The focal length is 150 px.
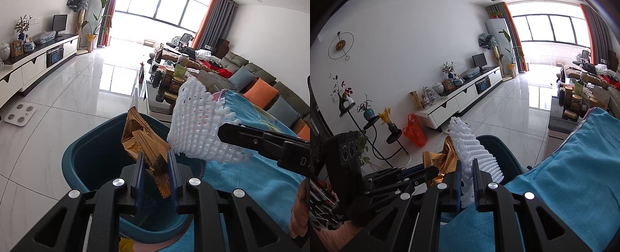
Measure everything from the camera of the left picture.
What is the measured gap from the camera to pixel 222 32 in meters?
2.854

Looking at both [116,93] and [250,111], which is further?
[116,93]

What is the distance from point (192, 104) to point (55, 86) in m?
1.721

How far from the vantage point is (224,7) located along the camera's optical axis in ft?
7.759

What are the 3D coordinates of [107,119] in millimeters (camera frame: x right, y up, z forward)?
(-421, 50, 1240)

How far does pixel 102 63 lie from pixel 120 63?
14.45 inches

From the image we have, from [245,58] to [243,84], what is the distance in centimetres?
76.4

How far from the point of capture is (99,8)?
207.5 centimetres

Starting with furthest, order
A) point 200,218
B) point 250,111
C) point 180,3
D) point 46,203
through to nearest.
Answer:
1. point 180,3
2. point 46,203
3. point 250,111
4. point 200,218

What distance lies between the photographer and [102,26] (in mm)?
2551

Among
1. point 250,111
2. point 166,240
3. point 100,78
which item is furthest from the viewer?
point 100,78

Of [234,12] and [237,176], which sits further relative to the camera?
[234,12]

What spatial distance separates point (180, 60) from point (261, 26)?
2144 mm

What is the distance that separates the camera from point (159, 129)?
0.941 ft

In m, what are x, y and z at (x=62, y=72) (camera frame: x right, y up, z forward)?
(-1.268, 0.710, 1.609)

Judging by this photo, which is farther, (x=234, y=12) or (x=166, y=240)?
(x=234, y=12)

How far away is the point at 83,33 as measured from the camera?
226.0cm

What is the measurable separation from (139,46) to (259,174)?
454.3 cm

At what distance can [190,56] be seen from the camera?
2550mm

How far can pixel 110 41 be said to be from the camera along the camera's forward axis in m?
3.392

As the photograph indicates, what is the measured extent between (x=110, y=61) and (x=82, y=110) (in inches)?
60.37

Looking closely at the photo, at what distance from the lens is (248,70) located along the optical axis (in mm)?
1941

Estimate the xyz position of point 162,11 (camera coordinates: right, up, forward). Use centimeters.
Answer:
(22.0, 357.5, 352.1)
